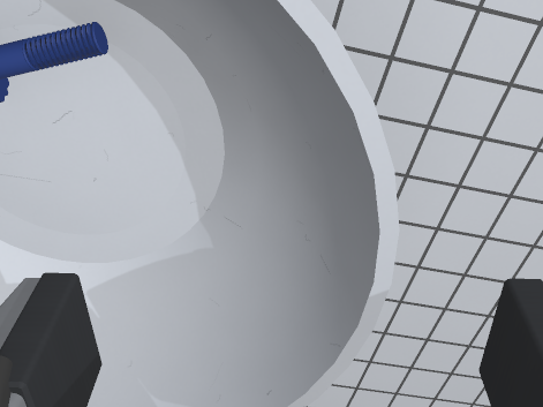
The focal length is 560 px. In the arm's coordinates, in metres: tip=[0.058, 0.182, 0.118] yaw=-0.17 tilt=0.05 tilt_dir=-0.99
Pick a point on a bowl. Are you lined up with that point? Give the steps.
Bowl: at (151, 174)
Where the gripper would land: (285, 208)
Gap right in the picture ≈ -0.031 m
Gap up in the picture ≈ 0.001 m
Picture right, in the arm's axes = (cos(yaw), sin(yaw)) = (cos(-0.17), sin(-0.17)) = (0.986, -0.169)
Picture up, in the arm's axes = (-sin(yaw), cos(yaw)) = (0.169, 0.986)
Move = gap right · picture right + gap up · picture up = -0.031 · (0.986, -0.169) + 0.001 · (0.169, 0.986) = (-0.030, 0.006) m
Target = tip + move = (0.058, 0.182) + (-0.030, 0.006) = (0.028, 0.188) m
Length of the move = √((-0.030)² + 0.006²) = 0.031 m
Lined up (within 0.02 m)? 0.031 ≥ 0.02, so no
